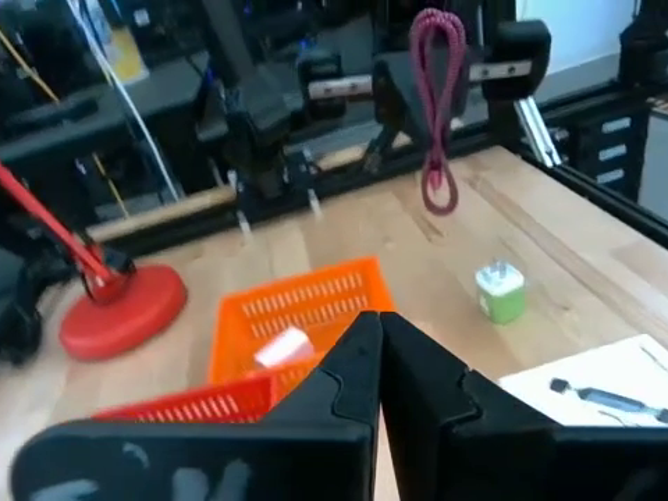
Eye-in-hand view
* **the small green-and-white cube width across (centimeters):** 3.9
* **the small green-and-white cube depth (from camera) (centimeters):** 37.6
